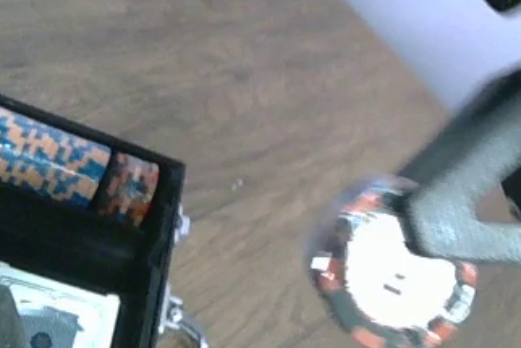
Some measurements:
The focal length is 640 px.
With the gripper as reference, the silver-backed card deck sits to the left.
